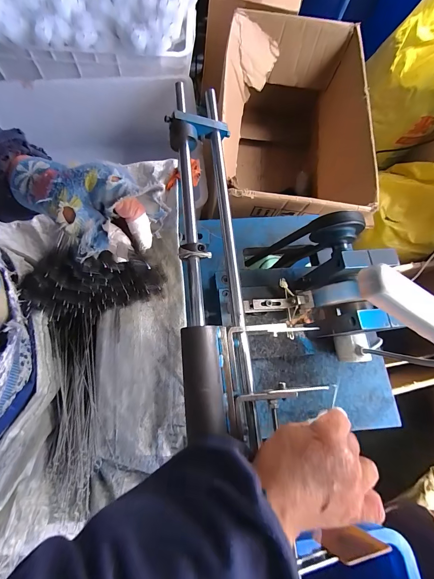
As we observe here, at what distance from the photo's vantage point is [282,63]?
792 millimetres

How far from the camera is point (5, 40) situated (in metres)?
0.567

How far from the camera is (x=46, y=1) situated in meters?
0.543

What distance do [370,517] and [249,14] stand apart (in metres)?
0.947

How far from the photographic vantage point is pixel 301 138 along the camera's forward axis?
2.795 ft

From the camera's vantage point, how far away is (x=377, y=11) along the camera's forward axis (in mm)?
952

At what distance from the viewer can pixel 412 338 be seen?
0.918 metres

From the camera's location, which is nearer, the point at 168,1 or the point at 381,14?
the point at 168,1

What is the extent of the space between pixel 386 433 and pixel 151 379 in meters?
0.890

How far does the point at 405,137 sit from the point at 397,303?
1020 millimetres

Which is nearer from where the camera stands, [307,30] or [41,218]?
[41,218]

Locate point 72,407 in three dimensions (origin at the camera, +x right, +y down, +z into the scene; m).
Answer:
(-0.196, 0.151, 0.385)

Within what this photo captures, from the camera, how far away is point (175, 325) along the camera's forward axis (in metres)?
0.421

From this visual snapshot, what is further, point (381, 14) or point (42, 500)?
point (381, 14)

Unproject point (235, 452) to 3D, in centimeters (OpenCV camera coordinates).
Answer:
(1.1, 12.7, 25.2)

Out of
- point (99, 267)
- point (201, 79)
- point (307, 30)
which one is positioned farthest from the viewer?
point (201, 79)

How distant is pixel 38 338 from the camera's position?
0.356 m

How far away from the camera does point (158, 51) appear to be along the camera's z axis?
62.9cm

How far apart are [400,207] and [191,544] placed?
3.567ft

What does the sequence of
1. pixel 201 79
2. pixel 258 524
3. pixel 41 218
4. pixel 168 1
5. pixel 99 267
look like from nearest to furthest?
pixel 258 524 < pixel 99 267 < pixel 41 218 < pixel 168 1 < pixel 201 79

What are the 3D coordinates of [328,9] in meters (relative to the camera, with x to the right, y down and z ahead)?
(0.385, -0.986, 0.923)

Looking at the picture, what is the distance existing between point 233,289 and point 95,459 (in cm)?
27.4

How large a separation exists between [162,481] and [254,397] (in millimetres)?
112
